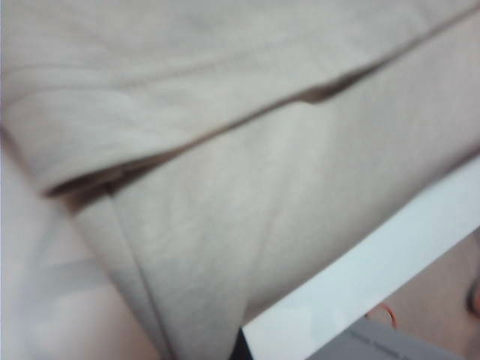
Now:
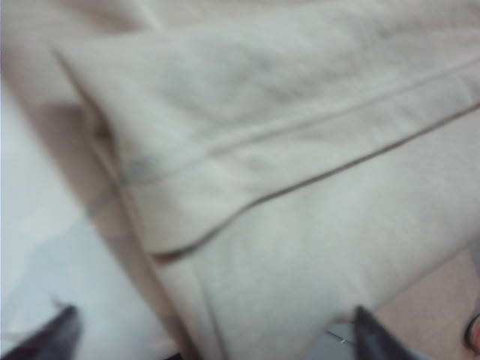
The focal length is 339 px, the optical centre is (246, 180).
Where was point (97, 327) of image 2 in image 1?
out of view
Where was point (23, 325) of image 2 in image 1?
out of view
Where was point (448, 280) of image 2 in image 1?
[448, 250]
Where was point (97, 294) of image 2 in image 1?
out of view
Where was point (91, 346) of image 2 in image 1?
out of view
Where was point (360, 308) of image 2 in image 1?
on the gripper
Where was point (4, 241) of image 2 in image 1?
out of view
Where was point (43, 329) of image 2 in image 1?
on the gripper
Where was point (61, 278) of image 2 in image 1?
out of view
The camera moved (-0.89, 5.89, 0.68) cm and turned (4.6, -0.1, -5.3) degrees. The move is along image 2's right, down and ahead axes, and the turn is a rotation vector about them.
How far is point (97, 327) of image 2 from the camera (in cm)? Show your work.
Match in image 1: out of view, so can't triangulate
Depth by eye: about 11.2 cm
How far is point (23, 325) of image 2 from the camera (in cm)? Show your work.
Match in image 1: out of view, so can't triangulate
Depth by eye: about 10.4 cm
